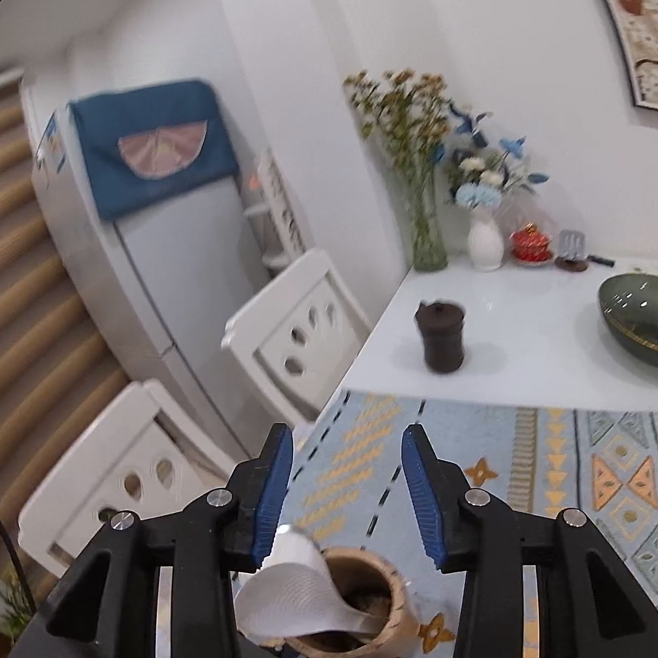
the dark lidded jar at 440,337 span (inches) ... 4.7
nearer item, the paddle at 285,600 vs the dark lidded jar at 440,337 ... paddle
